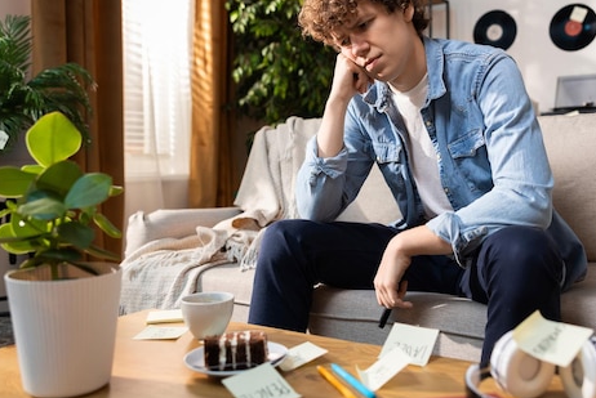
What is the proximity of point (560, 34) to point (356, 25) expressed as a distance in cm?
274

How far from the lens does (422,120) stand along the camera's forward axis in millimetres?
1388

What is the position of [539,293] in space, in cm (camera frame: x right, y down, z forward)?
(39, 15, 100)

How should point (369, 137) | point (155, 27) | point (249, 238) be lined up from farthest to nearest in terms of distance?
1. point (155, 27)
2. point (249, 238)
3. point (369, 137)

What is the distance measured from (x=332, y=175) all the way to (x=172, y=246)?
0.73 metres

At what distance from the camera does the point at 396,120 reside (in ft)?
4.68

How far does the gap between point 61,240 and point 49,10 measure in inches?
83.7

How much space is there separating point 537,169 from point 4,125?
1593 mm

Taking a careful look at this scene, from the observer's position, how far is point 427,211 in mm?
1476

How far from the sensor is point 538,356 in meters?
0.63

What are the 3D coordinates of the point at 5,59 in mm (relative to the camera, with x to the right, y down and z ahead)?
(-912, -437, 2026)

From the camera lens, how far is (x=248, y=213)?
210 centimetres

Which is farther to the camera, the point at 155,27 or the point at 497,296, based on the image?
the point at 155,27

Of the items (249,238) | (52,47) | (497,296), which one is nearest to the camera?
(497,296)

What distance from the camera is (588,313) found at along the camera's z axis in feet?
3.92

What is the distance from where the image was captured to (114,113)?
2923mm

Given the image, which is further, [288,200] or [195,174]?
[195,174]

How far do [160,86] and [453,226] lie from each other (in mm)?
2539

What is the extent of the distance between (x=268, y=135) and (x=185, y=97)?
130cm

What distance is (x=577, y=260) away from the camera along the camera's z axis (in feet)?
4.25

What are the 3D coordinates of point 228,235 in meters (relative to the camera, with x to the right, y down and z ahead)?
(-0.20, 0.11, 1.91)

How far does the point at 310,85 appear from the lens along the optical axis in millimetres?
3366

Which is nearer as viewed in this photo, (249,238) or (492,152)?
(492,152)
